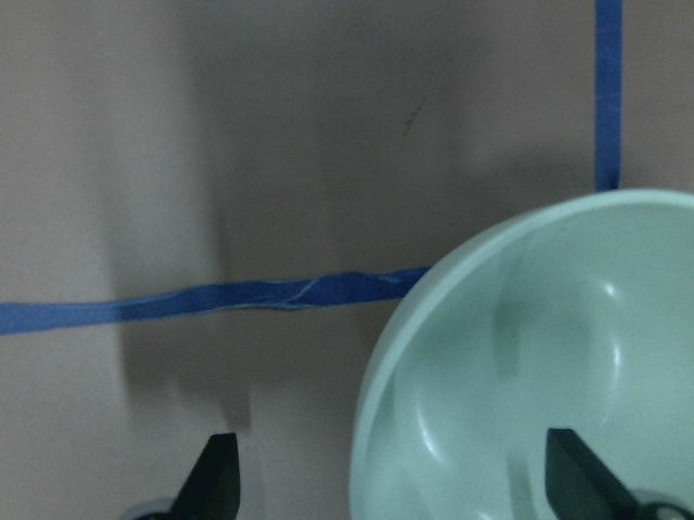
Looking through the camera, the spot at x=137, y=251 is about 154 millimeters away.
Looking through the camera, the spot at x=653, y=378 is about 171 millimeters away.
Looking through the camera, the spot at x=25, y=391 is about 155 millimeters away.
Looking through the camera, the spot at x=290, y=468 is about 173 millimeters away.
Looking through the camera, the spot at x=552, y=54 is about 164 millimeters away.
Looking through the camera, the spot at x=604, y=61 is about 168 millimeters away.
